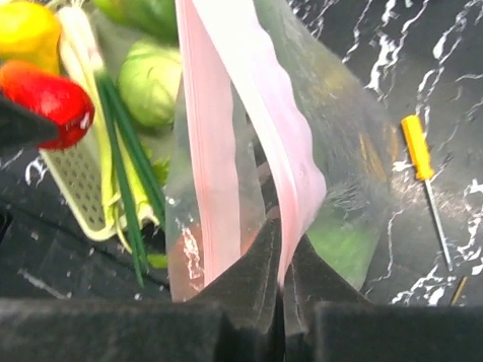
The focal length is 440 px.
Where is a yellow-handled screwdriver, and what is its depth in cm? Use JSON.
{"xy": [413, 129], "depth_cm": 46.1}
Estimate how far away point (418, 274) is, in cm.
45.2
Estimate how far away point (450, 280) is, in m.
0.45
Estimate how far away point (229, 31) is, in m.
0.10
